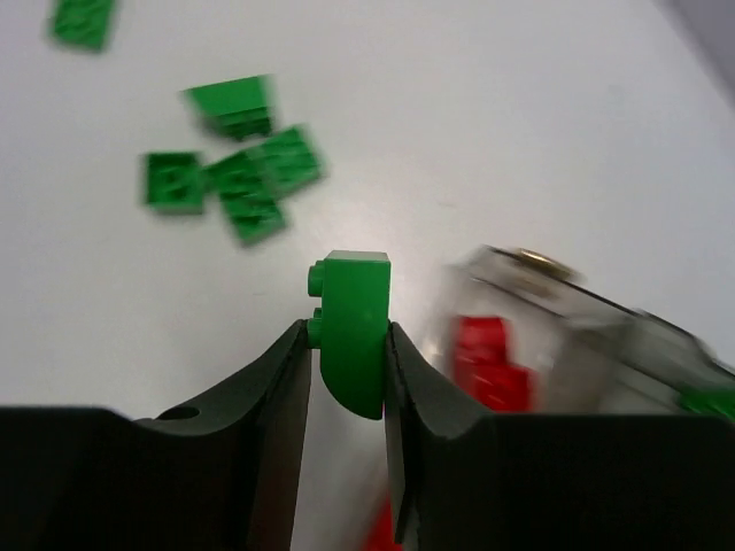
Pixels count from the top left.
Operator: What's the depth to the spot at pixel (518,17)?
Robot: 302 millimeters
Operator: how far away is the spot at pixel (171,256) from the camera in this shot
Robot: 270 millimeters
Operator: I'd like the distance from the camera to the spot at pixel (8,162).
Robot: 269 millimeters
